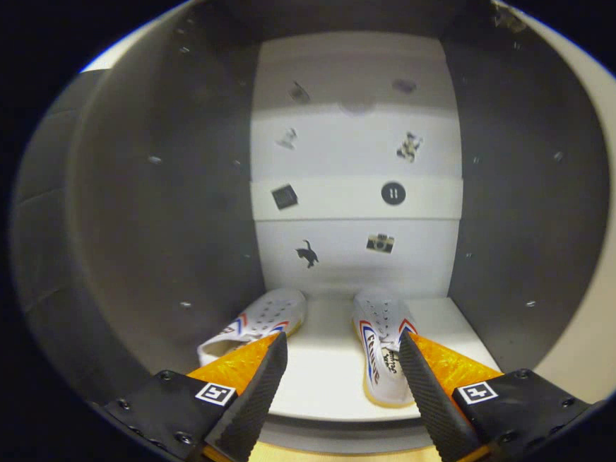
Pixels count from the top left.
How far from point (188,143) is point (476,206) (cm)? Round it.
40 cm
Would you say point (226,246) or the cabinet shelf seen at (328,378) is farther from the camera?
point (226,246)
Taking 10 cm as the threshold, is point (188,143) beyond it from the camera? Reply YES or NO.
YES
